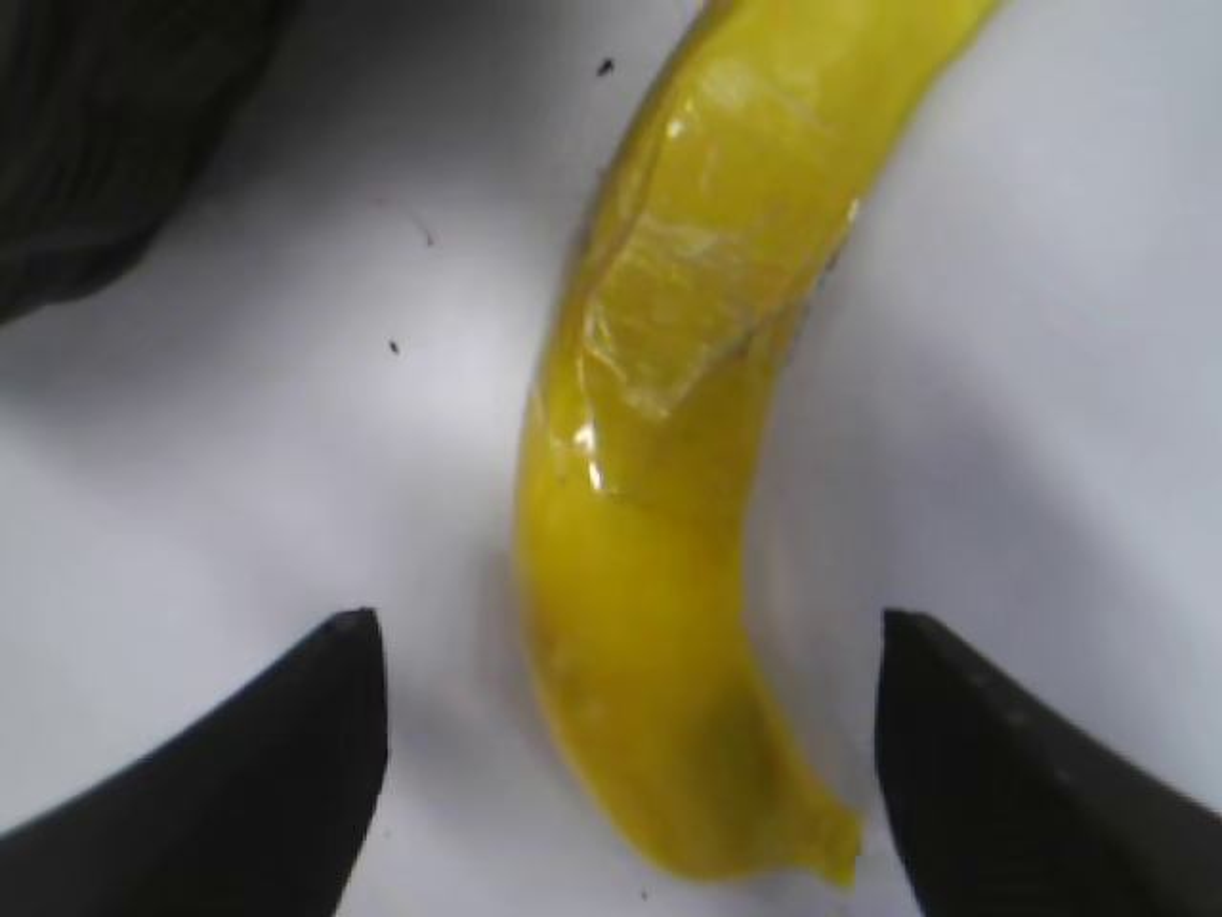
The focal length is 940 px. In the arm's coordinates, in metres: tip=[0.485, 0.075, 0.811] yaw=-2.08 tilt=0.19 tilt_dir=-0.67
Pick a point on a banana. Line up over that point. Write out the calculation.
Banana: pixel (774, 115)
Going straight down, the gripper lands at: (623, 621)
Offset right in the image ≈ 0.022 m
Offset up in the image ≈ 0.076 m
Image right, in the arm's axes = (cos(yaw), sin(yaw)) = (cos(-2.08), sin(-2.08)) = (-0.487, -0.873)
Image up, in the arm's axes = (-sin(yaw), cos(yaw)) = (0.873, -0.487)
Move = offset right · image right + offset up · image up = 0.022 · (-0.487, -0.873) + 0.076 · (0.873, -0.487) = (0.056, -0.056) m
Target = tip + move = (0.485, 0.075) + (0.056, -0.056) = (0.541, 0.019) m
Distance to move = √(0.056² + (-0.056)²) = 0.079 m
Lined up already (within 0.02 m)? 0.079 ≥ 0.02, so no
